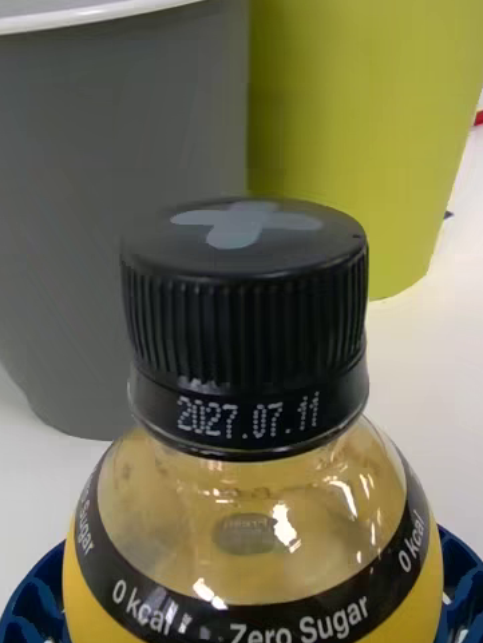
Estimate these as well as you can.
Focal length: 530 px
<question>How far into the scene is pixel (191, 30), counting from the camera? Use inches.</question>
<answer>It's 7.7 inches away.</answer>
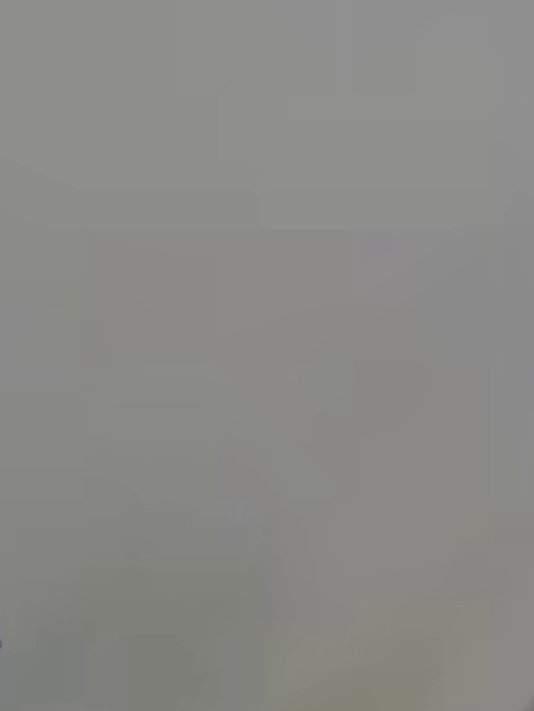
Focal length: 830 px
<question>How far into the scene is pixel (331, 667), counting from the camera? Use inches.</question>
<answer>It's 13.6 inches away.</answer>
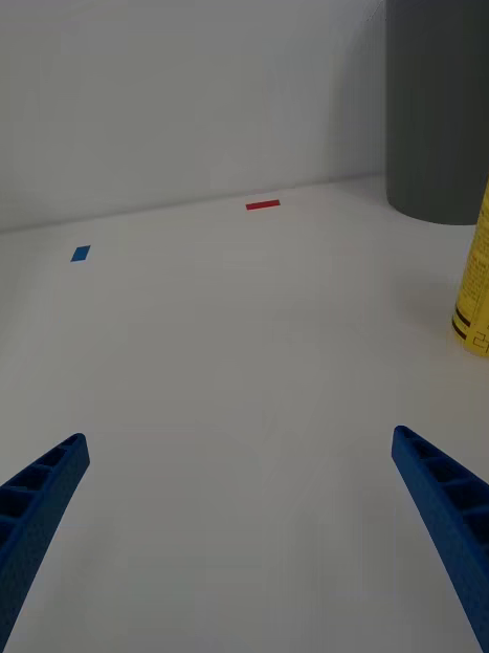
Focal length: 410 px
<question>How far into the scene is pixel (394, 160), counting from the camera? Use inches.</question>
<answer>It's 18.7 inches away.</answer>
